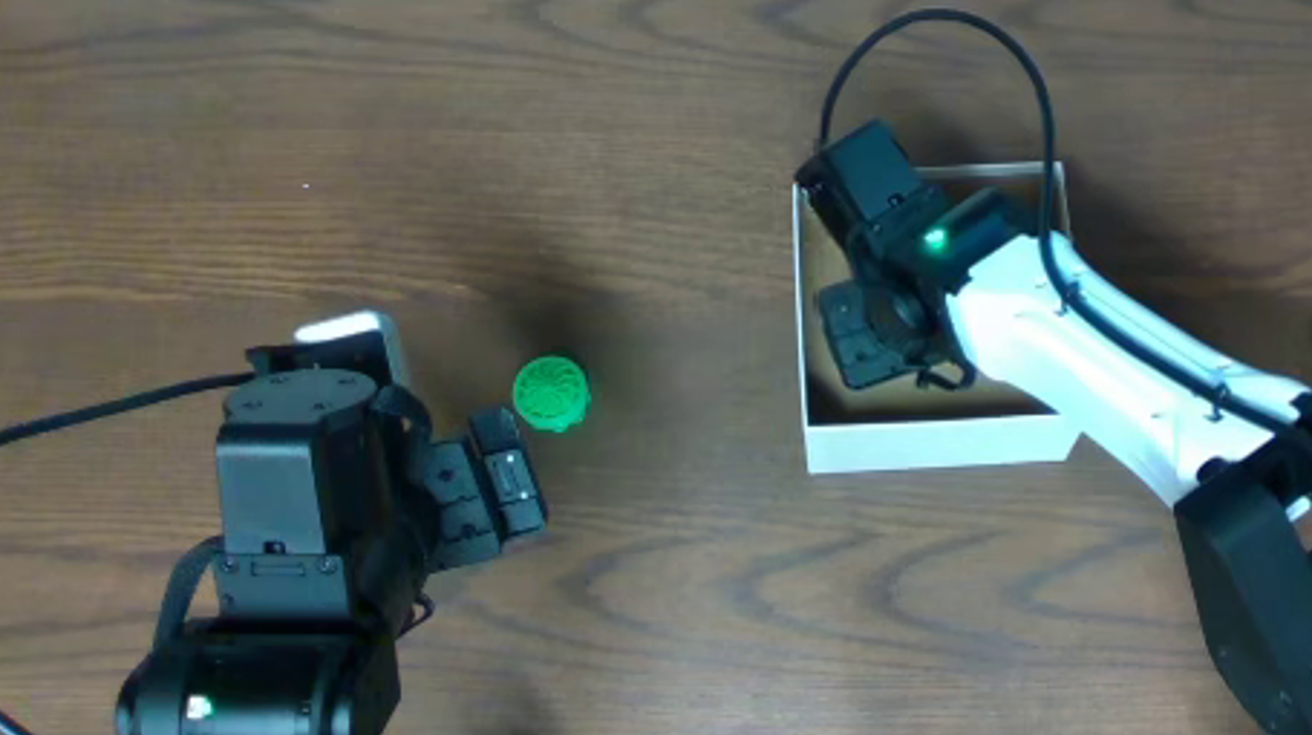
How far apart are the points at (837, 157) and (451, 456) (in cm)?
25.4
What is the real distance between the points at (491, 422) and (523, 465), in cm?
2.6
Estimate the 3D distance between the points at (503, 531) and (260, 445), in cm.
18.9
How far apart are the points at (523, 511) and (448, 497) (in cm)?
4.1
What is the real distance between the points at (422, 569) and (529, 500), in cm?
7.4
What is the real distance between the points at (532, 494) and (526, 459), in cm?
1.9
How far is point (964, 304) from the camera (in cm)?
61.5
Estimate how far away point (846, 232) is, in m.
0.727
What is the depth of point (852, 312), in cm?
82.0
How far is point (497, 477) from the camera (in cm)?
64.3
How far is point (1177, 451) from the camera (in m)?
0.510
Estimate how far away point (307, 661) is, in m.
0.465
